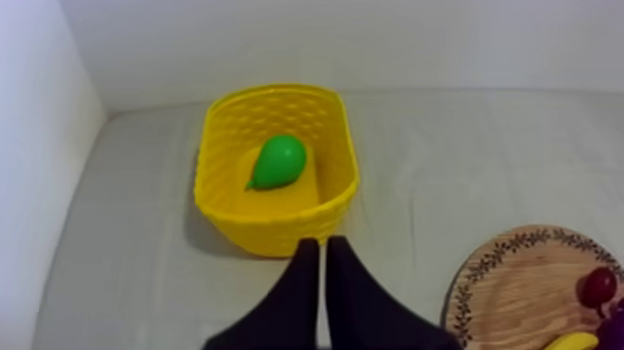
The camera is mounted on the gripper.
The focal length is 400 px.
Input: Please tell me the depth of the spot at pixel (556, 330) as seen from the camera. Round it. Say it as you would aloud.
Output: forty-one centimetres
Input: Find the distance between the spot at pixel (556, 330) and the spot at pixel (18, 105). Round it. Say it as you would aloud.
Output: eighty-one centimetres
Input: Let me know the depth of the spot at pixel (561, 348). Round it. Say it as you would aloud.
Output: thirty-six centimetres
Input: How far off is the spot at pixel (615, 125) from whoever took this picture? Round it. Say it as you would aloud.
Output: sixty-two centimetres
